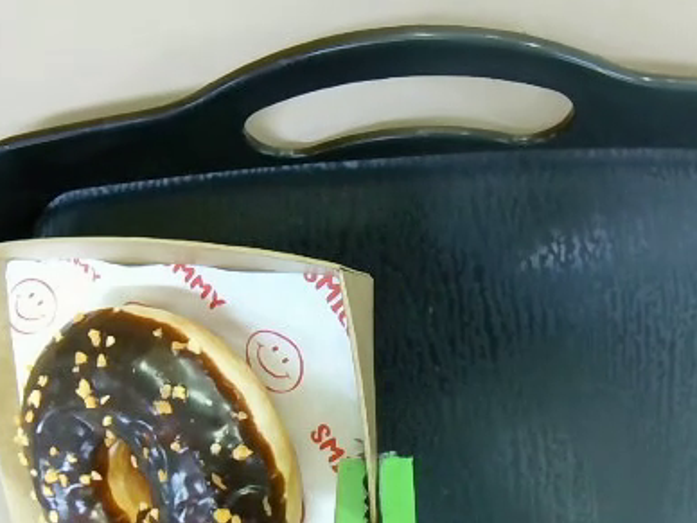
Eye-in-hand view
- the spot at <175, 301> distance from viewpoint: 6 in
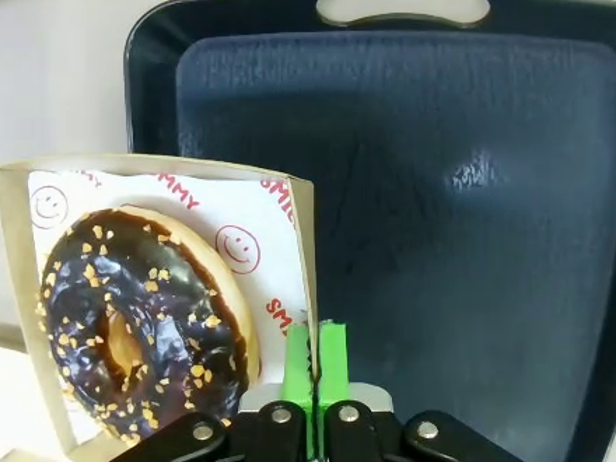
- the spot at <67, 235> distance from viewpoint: 6 in
